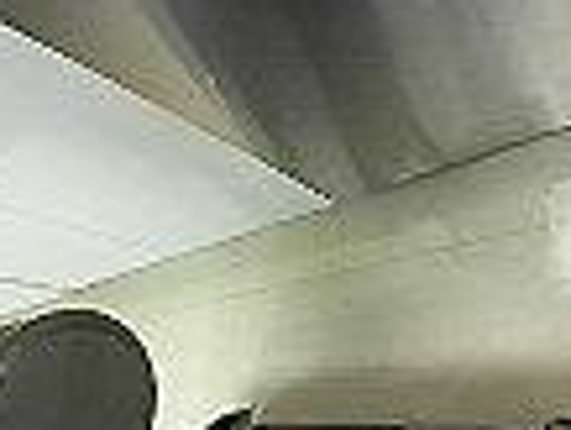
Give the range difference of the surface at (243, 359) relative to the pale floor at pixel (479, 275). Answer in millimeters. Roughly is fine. Looks like 278 mm.
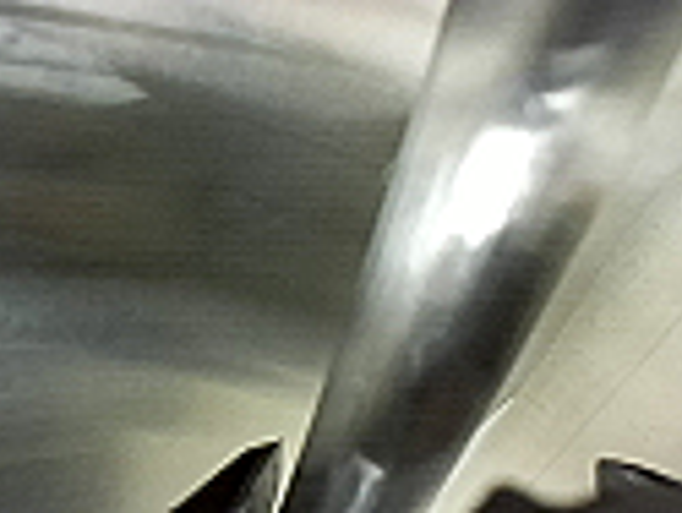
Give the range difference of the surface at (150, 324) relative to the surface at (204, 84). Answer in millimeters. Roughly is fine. Looks like 71 mm.
